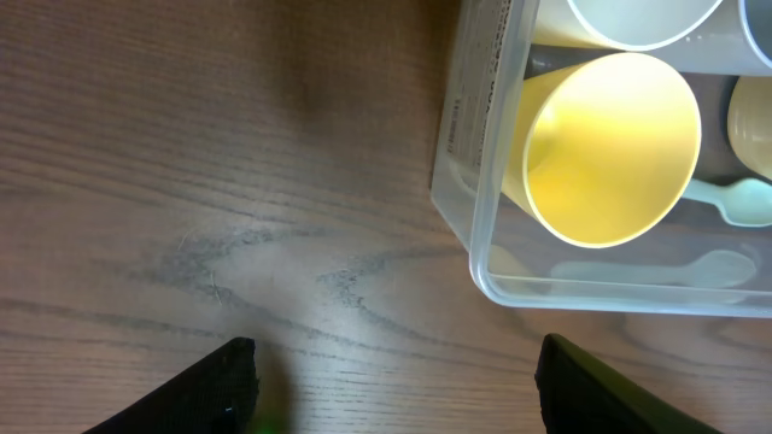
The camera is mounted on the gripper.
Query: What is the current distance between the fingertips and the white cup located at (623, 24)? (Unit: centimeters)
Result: 14.2 cm.
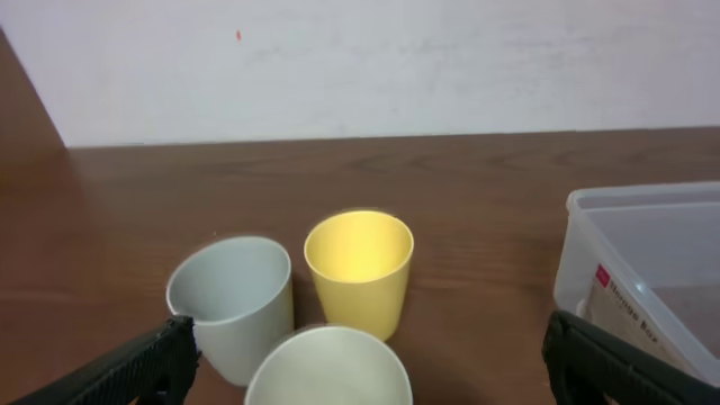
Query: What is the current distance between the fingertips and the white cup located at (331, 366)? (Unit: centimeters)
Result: 13.0 cm.
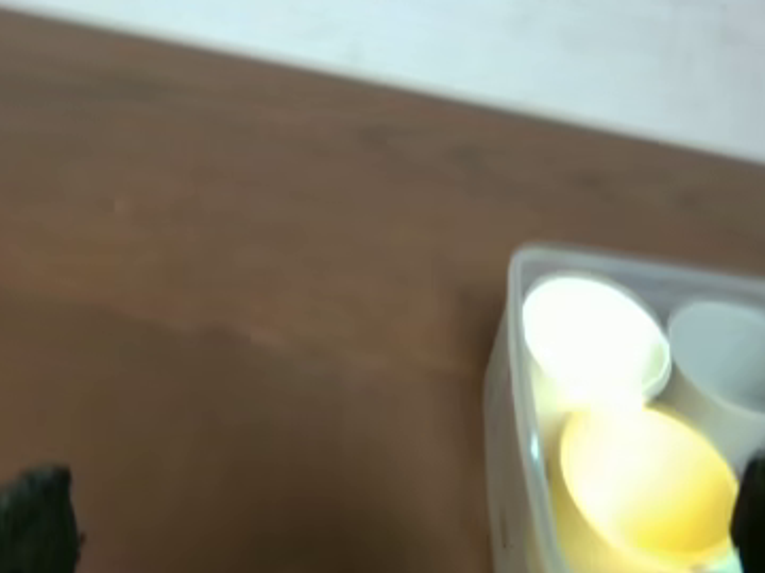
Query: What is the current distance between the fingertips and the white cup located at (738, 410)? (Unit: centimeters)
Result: 28.0 cm.
